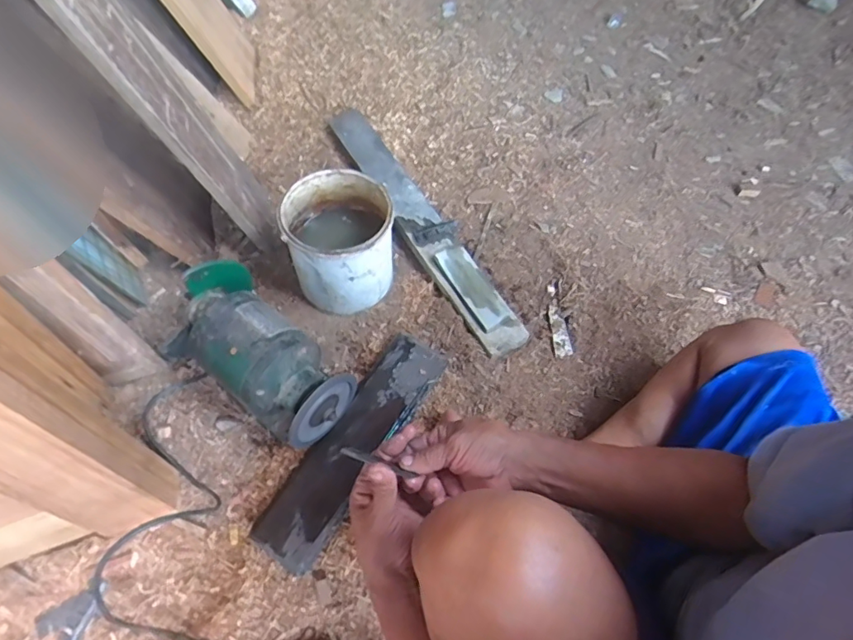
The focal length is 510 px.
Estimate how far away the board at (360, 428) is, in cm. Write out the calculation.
Endpoints: (418, 342), (272, 557)
Actual size: about 39.6 cm
Size in the image = sqrt((418 - 272)^2 + (557 - 342)^2) = 260 px
Depth = focal length * actual size / size in the image = 510 * 39.6 / 260 = 77.7 cm
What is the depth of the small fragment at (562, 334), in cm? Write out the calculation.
Endpoints: (554, 303), (565, 357)
Actual size: about 9.6 cm
Size in the image = sqrt((565 - 554)^2 + (357 - 303)^2) = 55 px
Depth = focal length * actual size / size in the image = 510 * 9.6 / 55 = 89.0 cm
